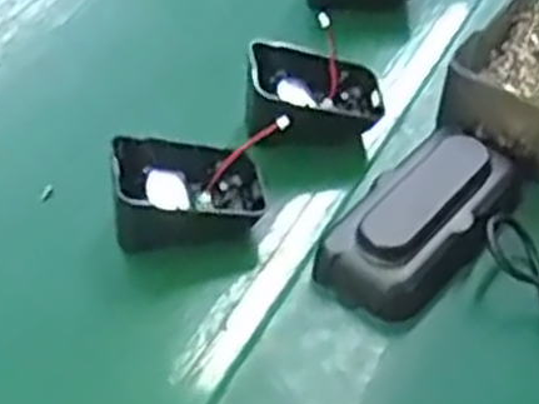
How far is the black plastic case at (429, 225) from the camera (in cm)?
43.9
